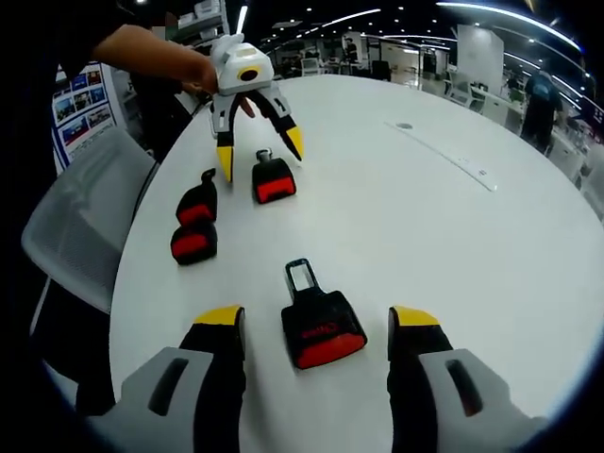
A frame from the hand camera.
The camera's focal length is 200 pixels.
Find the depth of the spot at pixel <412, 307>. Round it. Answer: Its depth is about 14 cm.
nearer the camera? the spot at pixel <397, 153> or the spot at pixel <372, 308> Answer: The spot at pixel <372, 308> is closest.
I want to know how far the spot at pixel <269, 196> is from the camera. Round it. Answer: Roughly 24 cm.
